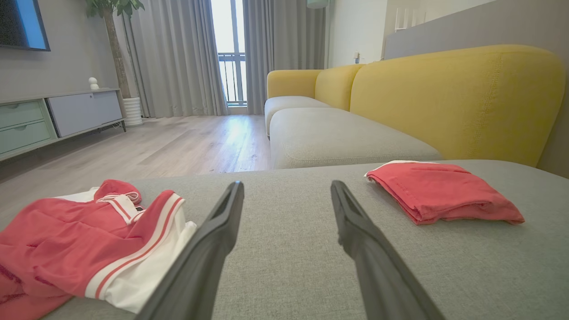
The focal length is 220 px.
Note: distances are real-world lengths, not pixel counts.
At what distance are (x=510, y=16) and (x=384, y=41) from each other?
3.424 ft

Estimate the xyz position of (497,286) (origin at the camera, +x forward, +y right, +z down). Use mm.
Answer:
(204, 216, 127)

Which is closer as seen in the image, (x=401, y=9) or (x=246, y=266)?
(x=246, y=266)

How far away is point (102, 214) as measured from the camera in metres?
0.28

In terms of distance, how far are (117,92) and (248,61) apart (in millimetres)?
1854

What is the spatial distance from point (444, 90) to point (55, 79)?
3164mm

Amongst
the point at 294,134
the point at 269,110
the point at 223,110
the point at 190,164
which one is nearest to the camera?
the point at 294,134

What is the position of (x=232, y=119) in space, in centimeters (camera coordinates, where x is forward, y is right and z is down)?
(332.0, -76.5, -60.1)

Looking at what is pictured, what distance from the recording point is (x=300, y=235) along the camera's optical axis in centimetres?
27.6

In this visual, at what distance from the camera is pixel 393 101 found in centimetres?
111.8

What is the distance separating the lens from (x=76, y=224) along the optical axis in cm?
28.5

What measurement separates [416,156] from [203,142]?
1.91 metres

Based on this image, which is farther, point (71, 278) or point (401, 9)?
point (401, 9)

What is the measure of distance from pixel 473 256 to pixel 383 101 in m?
1.12

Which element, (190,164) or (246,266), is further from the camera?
(190,164)

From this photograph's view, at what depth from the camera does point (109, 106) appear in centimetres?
236.8

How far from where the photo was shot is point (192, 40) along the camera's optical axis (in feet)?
11.09

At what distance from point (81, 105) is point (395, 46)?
2711 mm

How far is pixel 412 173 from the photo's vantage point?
0.33 m

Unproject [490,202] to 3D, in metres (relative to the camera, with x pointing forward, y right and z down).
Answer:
(0.264, 0.258, 0.053)

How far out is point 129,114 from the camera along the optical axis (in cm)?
284.3

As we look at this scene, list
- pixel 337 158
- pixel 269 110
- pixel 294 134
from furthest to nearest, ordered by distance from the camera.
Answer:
pixel 269 110
pixel 294 134
pixel 337 158

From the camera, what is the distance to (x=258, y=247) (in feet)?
0.85
